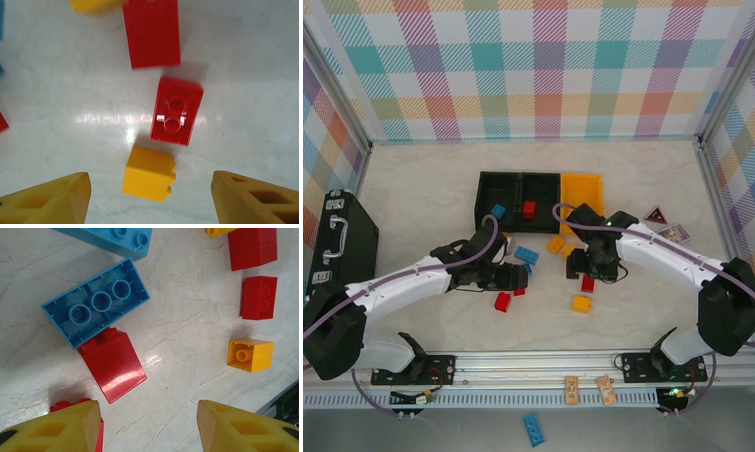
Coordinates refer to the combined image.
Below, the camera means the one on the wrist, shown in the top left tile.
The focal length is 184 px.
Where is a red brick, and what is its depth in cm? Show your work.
Location: (177, 111)
Opposite edges: (171, 143), (182, 79)
Size in pixels = √((182 − 171)² + (143 − 79)²) = 65 px
True size ≈ 5.1 cm
Distance from the camera = focal length × true size / size in pixels = 184 × 5.1 / 65 = 14.4 cm
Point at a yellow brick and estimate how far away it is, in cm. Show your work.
Location: (148, 174)
Opposite edges: (125, 168), (174, 179)
Size in pixels = √((174 − 125)² + (179 − 168)²) = 50 px
True size ≈ 4.2 cm
Distance from the camera = focal length × true size / size in pixels = 184 × 4.2 / 50 = 15.5 cm
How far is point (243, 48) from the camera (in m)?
0.134
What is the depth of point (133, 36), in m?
0.111
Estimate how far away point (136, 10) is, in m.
0.105
